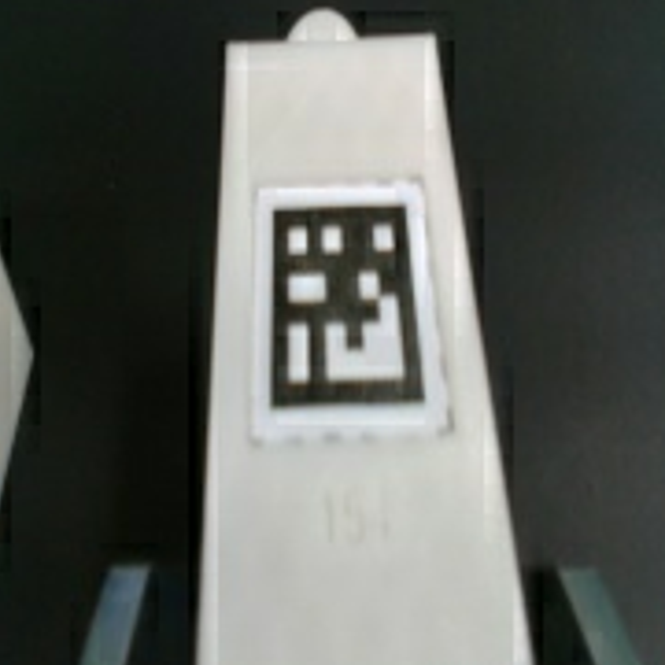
What is the depth value of the spot at x=489, y=504? I need it in mm. Number only. 71
Which is farther away in this picture, the spot at x=367, y=493 or the spot at x=197, y=293? spot at x=197, y=293
What is the distance between the camera and the spot at x=75, y=293? I need it in mm. Number only. 126
Camera-to-spot at x=290, y=386 range? I need it in mm. Number only. 72
